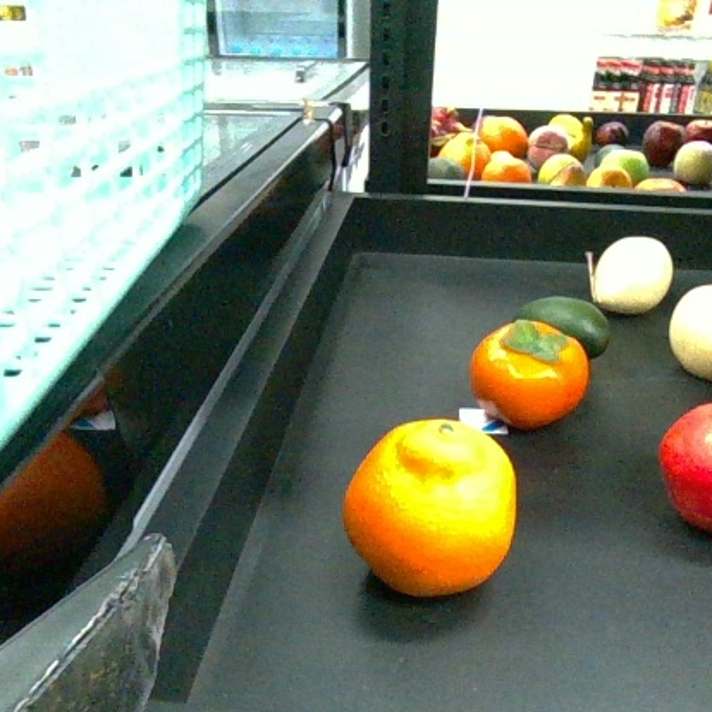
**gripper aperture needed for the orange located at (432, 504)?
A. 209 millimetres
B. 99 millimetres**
B

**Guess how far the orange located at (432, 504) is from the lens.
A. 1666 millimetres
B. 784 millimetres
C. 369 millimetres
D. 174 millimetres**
C

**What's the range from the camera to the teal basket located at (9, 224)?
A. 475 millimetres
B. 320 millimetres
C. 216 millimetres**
C

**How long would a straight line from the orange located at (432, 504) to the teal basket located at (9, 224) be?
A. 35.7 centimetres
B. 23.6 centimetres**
B

